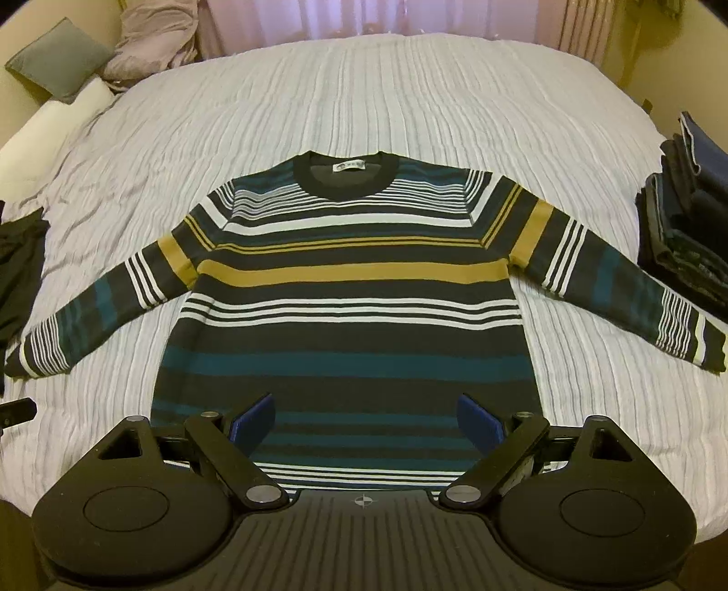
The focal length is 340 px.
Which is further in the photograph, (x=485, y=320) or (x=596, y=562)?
(x=485, y=320)

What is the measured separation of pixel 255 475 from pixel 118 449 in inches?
1.66

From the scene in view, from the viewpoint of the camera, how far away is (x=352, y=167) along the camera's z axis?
0.490m

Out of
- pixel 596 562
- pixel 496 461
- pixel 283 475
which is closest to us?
pixel 596 562

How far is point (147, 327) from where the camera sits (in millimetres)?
384

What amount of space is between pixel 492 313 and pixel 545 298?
82 mm

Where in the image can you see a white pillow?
(49, 122)

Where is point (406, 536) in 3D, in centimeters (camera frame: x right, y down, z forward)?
(0.6, 3.6, 4.8)

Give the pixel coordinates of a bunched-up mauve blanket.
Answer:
(154, 32)

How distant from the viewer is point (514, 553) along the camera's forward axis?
0.042 m

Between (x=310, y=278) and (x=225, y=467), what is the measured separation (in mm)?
348

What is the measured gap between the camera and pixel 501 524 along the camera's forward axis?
49 millimetres

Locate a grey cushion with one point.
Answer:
(59, 59)

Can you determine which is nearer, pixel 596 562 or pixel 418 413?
pixel 596 562

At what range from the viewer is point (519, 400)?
0.326 metres

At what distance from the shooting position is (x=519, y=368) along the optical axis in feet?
1.125

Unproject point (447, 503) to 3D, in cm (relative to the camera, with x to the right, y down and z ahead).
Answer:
(1.5, 3.5, 5.7)

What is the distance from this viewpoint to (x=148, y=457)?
6.2cm

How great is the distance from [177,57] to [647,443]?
5.773 ft

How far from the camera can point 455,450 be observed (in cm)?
30.3
